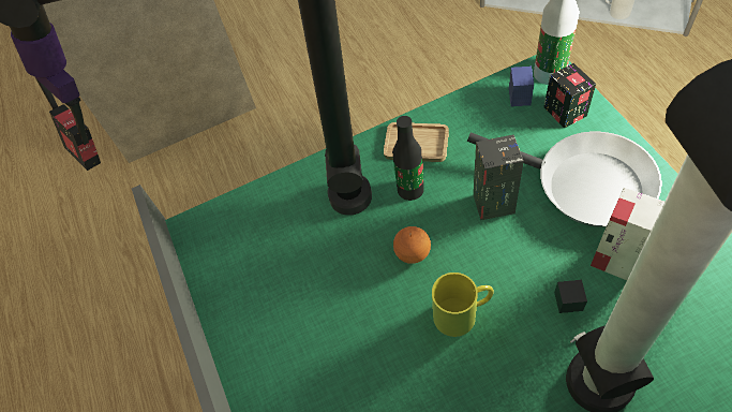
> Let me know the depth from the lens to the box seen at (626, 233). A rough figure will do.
4 feet
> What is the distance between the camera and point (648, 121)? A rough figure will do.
7 feet
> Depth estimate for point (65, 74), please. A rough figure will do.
3 feet
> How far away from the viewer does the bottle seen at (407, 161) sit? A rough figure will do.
4 feet
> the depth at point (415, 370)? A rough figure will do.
4 feet
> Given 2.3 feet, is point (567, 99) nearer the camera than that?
no
